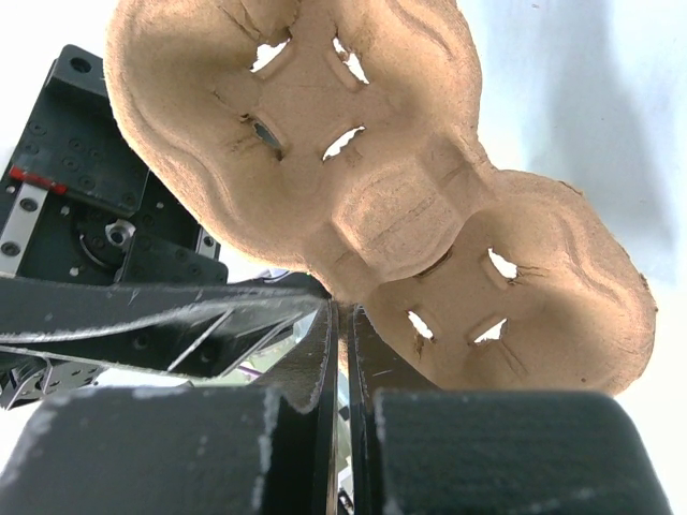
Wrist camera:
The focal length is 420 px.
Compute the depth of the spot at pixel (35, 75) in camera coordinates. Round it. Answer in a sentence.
It's roughly 54 cm from the lens.
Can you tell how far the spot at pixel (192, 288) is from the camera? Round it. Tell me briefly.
Close to 16 cm.
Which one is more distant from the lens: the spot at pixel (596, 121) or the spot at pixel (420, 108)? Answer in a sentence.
The farther one is the spot at pixel (596, 121).
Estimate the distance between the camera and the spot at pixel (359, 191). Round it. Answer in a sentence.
The spot at pixel (359, 191) sits about 14 cm away.
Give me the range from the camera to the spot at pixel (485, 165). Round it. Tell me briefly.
Approximately 13 cm.
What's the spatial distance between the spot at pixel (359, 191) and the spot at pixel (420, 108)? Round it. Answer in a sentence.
I'd say 3 cm.
